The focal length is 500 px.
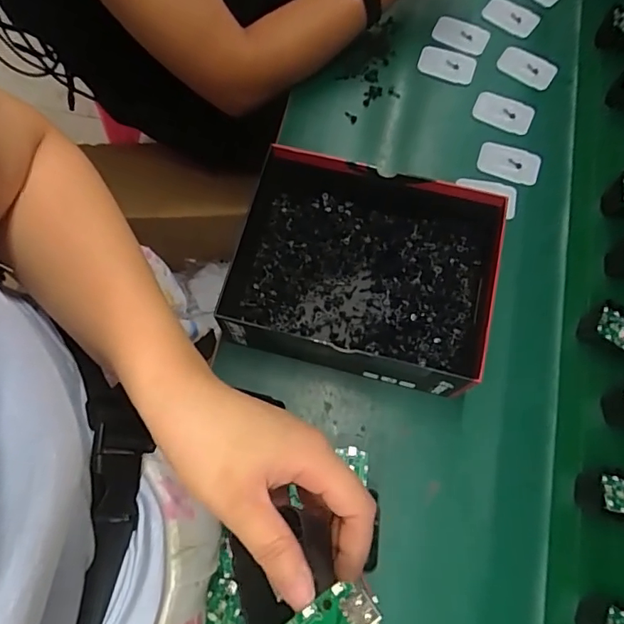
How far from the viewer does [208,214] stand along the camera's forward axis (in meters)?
0.973

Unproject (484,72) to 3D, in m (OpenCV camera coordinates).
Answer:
(0.224, -0.311, 0.648)

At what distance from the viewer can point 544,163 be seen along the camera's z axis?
59.4 cm

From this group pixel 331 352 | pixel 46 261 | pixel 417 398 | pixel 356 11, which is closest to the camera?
pixel 46 261

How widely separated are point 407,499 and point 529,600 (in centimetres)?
12.8

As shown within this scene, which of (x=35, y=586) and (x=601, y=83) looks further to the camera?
(x=601, y=83)

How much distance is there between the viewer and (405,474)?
1.609ft

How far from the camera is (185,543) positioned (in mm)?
307

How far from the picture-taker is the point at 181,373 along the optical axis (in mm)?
241

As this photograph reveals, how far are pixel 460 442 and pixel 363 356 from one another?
145mm

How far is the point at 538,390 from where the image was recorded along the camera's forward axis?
519 mm

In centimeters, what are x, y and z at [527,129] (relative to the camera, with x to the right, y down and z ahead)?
(26.6, -22.5, 61.6)

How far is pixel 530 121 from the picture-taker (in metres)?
0.621

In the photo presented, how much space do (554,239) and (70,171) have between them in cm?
49.5

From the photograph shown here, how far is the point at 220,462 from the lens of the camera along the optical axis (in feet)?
0.729

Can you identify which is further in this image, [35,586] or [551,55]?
[551,55]

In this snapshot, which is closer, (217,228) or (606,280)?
(606,280)

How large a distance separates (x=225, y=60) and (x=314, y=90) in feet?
0.372

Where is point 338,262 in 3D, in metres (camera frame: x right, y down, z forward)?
(0.029, -0.055, 0.550)

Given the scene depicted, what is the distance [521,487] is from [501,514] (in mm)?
32

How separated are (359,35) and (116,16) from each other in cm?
30.5

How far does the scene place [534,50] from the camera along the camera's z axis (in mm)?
650

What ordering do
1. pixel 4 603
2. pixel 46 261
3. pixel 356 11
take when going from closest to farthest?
pixel 4 603 → pixel 46 261 → pixel 356 11
